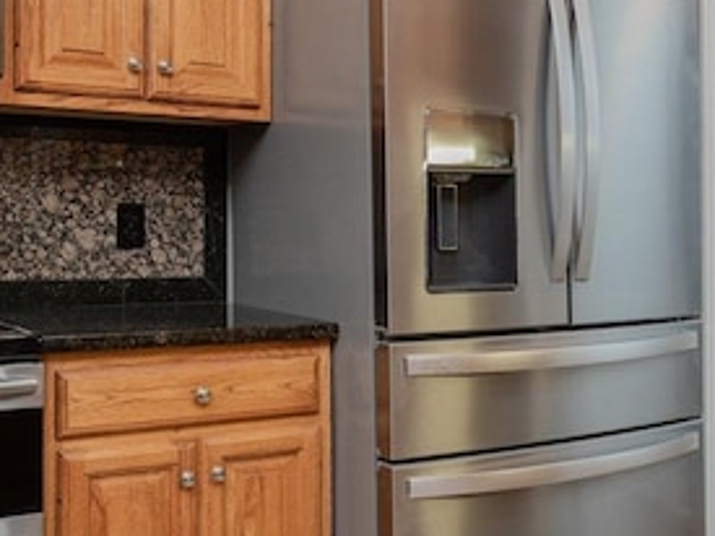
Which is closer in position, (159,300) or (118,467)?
(118,467)

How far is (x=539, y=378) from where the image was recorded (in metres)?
2.50

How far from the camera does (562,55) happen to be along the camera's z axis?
8.15 ft

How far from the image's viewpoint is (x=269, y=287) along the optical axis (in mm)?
2858

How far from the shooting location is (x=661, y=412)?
106 inches

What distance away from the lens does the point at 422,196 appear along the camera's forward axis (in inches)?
93.4

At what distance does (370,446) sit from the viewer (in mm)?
2434

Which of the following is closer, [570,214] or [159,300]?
[570,214]

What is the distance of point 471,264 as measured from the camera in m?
2.47

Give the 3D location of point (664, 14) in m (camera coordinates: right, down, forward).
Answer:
(0.77, -0.64, 2.66)

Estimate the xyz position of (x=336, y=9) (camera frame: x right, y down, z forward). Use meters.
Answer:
(-0.05, -0.59, 2.50)

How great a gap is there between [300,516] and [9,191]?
1062 mm

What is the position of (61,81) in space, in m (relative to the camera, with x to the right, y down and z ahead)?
(-0.64, -0.41, 2.54)

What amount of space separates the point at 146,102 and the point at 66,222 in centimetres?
43

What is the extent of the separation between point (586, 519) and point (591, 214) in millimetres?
717

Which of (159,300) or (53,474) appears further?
(159,300)

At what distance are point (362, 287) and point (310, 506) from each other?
512 mm

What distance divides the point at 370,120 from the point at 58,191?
91cm

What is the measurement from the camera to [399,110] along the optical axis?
235 centimetres

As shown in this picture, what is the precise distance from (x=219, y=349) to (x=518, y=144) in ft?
2.61

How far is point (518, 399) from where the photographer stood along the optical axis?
2482 mm
